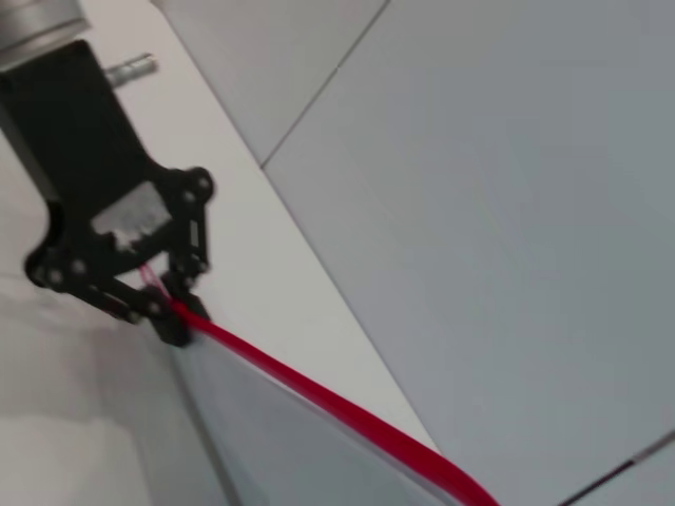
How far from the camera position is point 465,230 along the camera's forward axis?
492 millimetres

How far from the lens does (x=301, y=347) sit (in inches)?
18.79

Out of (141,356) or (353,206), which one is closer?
(141,356)

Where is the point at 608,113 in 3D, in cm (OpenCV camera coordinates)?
(17.3, -9.3, 42.4)

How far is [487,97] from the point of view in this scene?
474 millimetres

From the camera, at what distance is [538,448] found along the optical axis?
0.461m

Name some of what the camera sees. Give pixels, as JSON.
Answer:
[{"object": "zipper", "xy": [317, 395]}]

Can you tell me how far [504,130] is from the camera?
46.8cm

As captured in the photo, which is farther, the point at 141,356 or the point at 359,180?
the point at 359,180

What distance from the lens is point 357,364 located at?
510 millimetres

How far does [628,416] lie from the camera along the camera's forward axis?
1.383 feet

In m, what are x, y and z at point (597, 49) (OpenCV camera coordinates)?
(0.166, -0.135, 0.425)

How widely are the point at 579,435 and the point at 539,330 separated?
75 mm

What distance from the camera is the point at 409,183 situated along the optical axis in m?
0.521

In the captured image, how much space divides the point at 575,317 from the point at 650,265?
0.060 metres

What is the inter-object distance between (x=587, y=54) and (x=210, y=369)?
0.318 metres

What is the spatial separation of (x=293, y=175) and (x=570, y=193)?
0.263 metres
